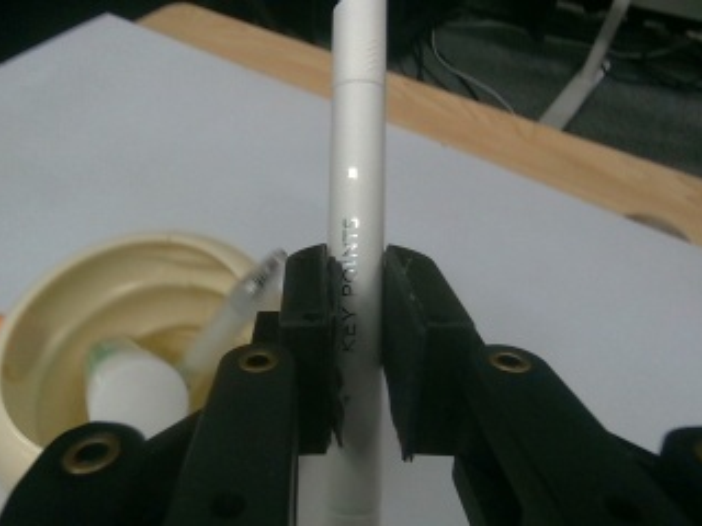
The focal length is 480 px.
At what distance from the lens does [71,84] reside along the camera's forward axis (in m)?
0.404

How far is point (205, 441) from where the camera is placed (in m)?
0.053

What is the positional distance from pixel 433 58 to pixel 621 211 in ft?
4.808

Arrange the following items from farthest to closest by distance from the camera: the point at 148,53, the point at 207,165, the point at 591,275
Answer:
1. the point at 148,53
2. the point at 207,165
3. the point at 591,275

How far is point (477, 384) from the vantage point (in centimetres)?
7.0

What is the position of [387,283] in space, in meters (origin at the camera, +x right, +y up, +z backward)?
(0.006, -0.004, -0.088)

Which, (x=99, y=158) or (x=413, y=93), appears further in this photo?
(x=413, y=93)

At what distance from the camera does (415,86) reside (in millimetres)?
447

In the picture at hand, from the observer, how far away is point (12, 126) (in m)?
0.364

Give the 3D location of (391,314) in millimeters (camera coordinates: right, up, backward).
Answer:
(7, -9, -87)

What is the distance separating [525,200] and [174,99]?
289 mm

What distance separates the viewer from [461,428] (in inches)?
3.05

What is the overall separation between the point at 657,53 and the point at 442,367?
1967 millimetres

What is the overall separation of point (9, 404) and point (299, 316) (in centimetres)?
11.3

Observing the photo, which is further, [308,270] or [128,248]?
[128,248]

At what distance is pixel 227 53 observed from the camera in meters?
0.474

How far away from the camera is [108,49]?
44.3cm

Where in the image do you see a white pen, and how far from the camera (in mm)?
(356,235), 87 mm
